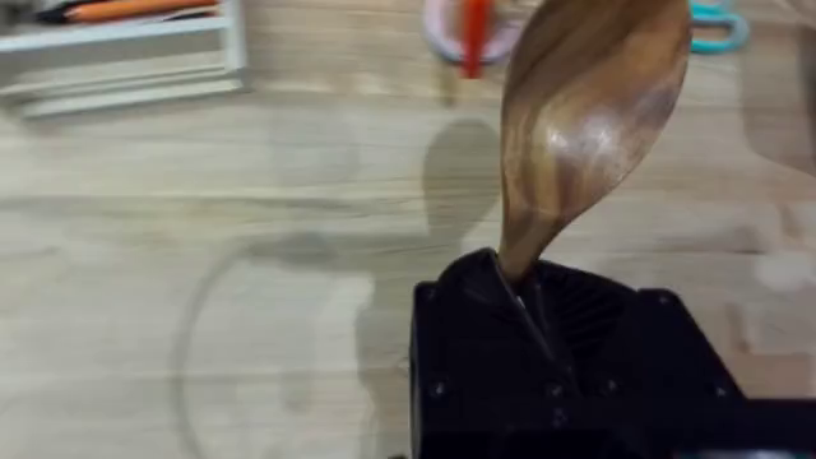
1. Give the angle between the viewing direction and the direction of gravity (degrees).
12 deg.
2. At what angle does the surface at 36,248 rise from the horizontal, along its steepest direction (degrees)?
0 deg.
